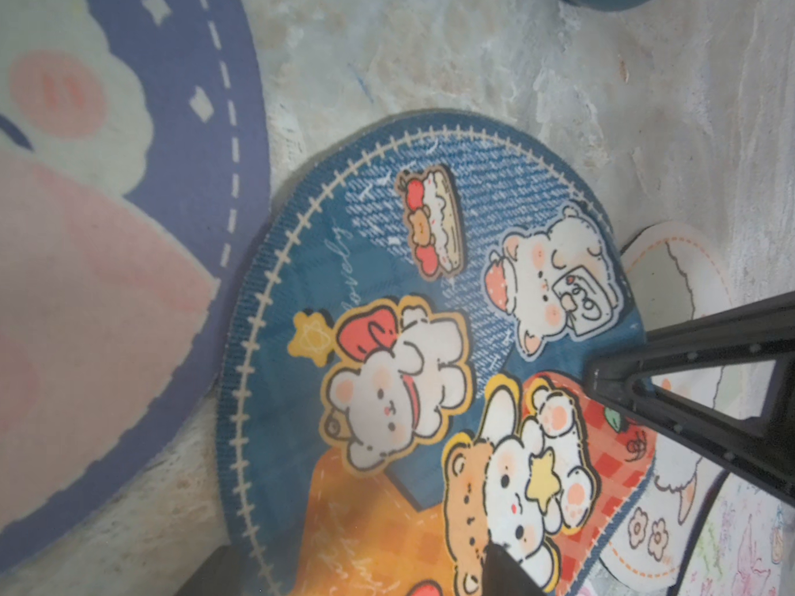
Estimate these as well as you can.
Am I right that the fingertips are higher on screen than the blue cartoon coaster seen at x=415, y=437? No.
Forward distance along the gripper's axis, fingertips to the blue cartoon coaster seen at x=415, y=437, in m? 0.030 m.
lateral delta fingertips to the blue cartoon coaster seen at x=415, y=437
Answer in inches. 0.6 in right.
